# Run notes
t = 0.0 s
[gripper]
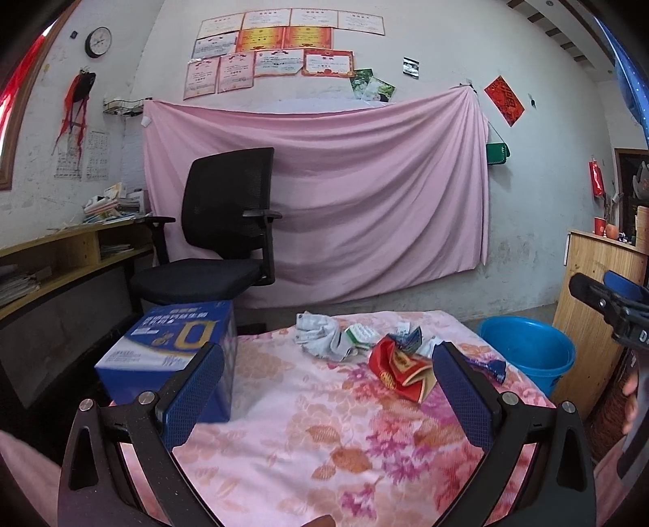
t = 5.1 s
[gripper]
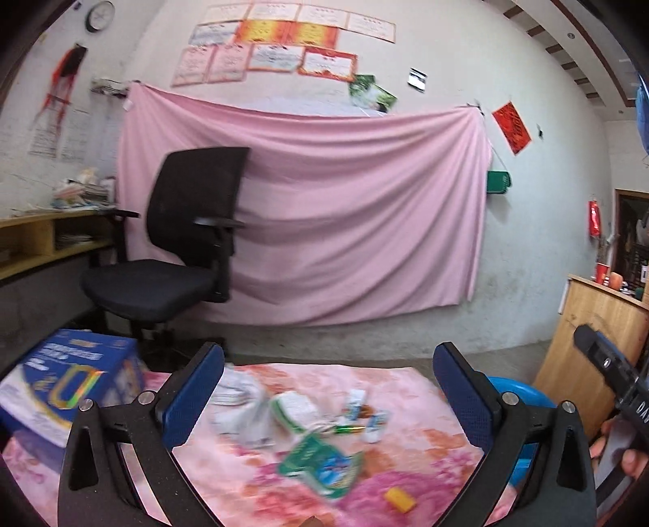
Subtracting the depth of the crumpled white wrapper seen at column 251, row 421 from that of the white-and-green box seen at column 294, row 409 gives 44 millimeters.
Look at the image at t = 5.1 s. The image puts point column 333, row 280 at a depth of 1103 millimeters.
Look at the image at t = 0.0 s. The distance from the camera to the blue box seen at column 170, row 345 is 225 millimeters.
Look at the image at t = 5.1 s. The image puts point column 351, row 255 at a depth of 1096 millimeters.
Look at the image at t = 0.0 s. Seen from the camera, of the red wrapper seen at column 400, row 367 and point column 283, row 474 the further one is the red wrapper seen at column 400, row 367.
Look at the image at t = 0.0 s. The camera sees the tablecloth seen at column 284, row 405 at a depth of 240 millimeters.
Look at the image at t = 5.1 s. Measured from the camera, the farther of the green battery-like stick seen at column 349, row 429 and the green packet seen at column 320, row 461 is the green battery-like stick.
